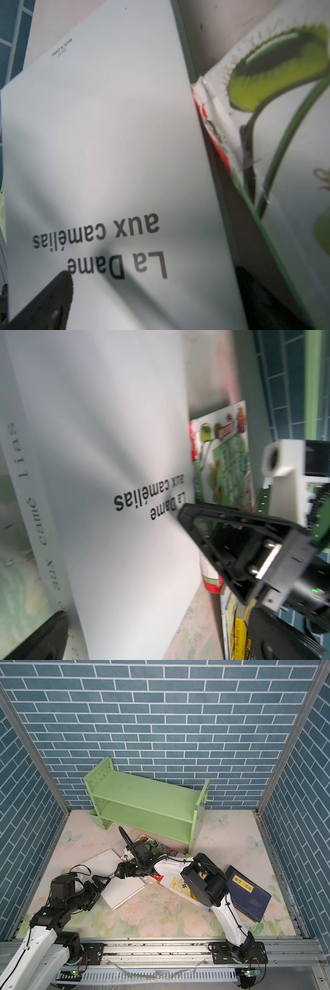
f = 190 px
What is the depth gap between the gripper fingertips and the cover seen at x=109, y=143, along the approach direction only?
4.8 cm

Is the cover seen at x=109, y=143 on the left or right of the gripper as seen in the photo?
left

